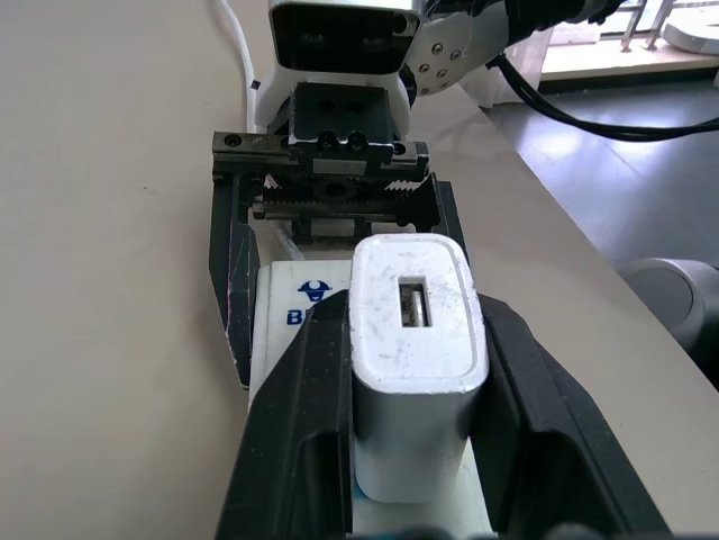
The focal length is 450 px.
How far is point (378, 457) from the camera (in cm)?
8.3
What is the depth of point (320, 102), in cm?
14.3
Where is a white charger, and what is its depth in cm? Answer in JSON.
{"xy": [415, 366], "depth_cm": 7.2}
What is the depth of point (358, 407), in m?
0.076
